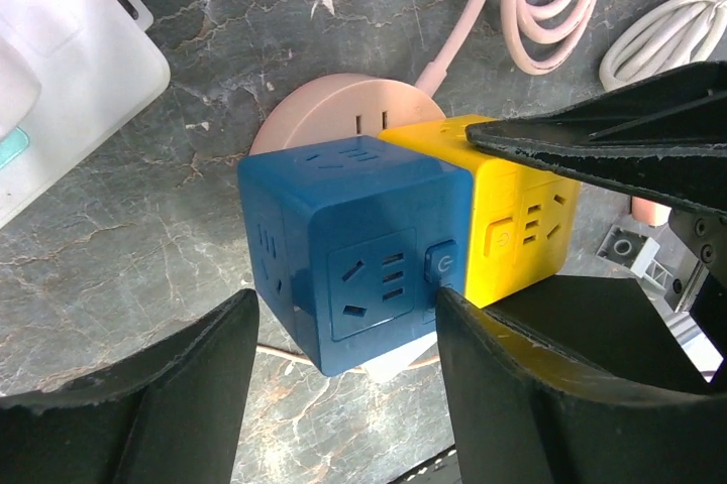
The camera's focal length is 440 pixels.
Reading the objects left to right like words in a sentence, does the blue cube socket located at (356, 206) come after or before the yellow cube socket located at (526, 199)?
before
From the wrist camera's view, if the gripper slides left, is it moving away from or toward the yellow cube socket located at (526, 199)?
away from
